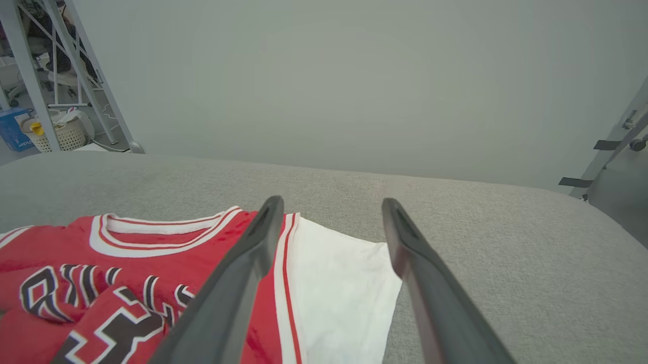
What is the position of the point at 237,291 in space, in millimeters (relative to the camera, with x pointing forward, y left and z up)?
(68, 23, -31)

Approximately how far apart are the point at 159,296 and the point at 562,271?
36.4cm

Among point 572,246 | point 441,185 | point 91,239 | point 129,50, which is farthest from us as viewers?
point 129,50

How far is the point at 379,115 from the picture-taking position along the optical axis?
498 mm

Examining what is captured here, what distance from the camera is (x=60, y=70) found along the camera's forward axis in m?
1.650

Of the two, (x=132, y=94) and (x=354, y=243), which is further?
(x=132, y=94)

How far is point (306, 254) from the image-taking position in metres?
0.242

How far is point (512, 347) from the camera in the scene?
0.180 metres

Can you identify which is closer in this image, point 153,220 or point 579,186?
point 153,220

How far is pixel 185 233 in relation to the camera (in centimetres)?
25.1

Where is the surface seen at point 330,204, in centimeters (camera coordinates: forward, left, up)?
(31.0, -0.9, -3.0)

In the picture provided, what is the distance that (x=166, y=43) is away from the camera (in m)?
0.518

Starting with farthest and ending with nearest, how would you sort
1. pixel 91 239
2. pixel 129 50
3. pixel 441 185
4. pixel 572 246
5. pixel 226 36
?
pixel 129 50 > pixel 226 36 > pixel 441 185 > pixel 572 246 > pixel 91 239

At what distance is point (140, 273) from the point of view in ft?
0.656

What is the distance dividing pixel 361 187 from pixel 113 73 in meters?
0.674

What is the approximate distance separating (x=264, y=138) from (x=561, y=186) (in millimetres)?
662

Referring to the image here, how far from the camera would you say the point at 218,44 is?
49.4 centimetres

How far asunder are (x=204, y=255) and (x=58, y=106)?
2.190 metres

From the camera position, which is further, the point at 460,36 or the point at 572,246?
the point at 460,36

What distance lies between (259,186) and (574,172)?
0.618m

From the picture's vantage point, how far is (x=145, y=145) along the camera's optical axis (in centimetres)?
70.2

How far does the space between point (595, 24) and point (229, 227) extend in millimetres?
585

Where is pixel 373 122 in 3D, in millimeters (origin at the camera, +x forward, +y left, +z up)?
(509, -102, 118)
